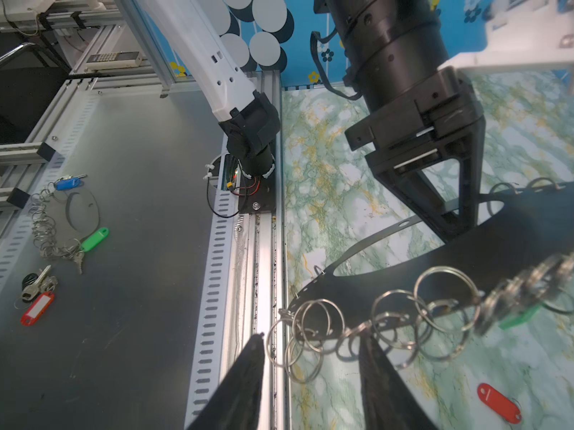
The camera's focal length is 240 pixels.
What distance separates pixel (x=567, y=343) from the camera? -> Depth: 30.5 cm.
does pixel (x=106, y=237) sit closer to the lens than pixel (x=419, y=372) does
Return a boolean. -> False
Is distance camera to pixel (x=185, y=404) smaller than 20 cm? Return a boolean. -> False
